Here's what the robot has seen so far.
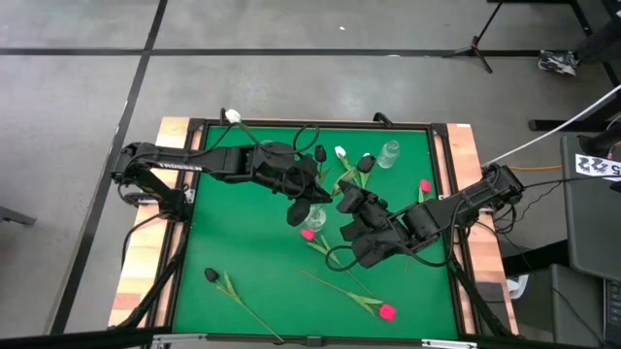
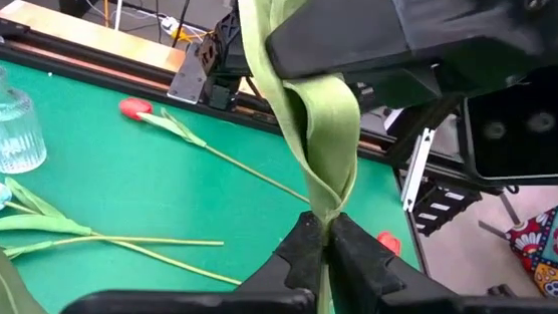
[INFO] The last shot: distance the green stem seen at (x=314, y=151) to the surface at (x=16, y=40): 63.9 centimetres.
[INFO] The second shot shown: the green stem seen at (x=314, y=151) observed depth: 9.2 centimetres.
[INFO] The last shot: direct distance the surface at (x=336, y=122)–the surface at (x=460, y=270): 178.6 centimetres.
